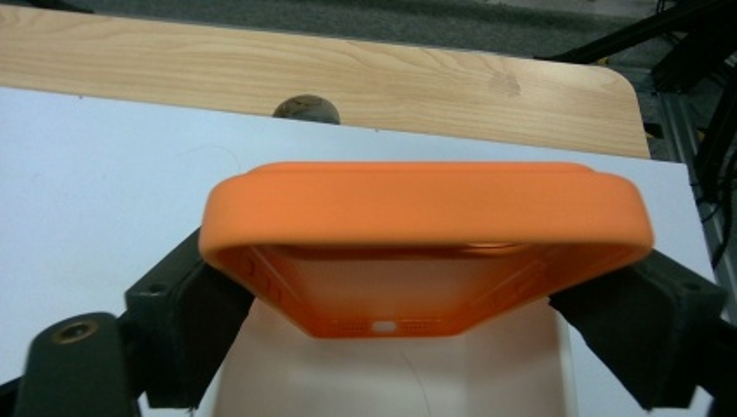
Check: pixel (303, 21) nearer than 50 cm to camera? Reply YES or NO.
NO
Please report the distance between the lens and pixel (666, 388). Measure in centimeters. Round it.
7 cm
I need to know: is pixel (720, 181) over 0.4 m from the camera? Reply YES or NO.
YES
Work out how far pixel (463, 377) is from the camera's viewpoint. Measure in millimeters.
183 mm
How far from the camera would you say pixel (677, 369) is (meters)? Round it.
0.06 m
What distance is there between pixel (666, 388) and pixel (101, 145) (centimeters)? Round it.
29 cm
